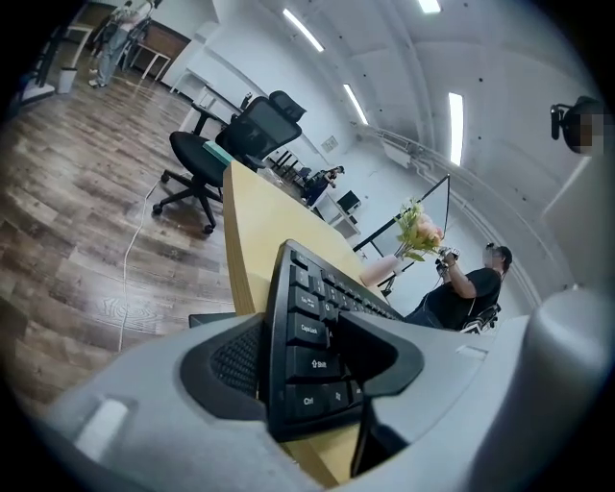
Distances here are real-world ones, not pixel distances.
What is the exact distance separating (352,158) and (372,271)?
5.434m

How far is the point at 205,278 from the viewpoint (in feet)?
2.519

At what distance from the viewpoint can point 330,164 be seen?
204.06 inches

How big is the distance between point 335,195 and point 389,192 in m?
1.644

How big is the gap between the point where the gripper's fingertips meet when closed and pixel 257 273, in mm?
72

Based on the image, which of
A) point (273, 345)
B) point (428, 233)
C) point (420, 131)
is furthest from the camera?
point (420, 131)

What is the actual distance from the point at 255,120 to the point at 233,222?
1297 mm

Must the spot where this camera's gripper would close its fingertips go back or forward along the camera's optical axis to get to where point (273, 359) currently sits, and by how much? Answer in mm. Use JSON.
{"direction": "back", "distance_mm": 48}

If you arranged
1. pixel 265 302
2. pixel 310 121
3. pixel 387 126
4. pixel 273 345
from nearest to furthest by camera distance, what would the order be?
pixel 273 345
pixel 265 302
pixel 387 126
pixel 310 121

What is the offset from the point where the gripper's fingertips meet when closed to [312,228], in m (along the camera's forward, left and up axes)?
(0.301, -0.008, 0.100)

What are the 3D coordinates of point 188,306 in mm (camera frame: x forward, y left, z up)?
(601, 617, -323)

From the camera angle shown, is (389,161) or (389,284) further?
(389,161)

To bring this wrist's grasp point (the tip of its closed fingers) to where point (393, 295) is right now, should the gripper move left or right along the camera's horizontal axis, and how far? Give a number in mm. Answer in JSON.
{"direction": "right", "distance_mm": 1858}

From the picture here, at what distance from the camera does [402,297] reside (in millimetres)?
2659

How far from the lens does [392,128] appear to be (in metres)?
3.108

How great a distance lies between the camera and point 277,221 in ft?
0.849

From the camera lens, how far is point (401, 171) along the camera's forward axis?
3.397 meters

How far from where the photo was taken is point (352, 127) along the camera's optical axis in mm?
4279

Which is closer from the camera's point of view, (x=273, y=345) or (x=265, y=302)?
(x=273, y=345)

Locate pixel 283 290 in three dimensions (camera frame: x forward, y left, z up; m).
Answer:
(0.095, 0.016, -0.031)

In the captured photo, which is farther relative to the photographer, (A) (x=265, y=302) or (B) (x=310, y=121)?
(B) (x=310, y=121)

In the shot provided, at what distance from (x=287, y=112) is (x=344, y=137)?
189.29 inches

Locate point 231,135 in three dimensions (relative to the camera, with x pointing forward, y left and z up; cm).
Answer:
(94.9, 62.7, 90.3)

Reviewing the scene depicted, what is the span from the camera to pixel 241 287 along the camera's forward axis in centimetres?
13.1

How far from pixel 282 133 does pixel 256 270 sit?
50.23 inches

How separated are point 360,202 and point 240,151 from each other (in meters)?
3.246

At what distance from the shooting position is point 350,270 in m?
0.425
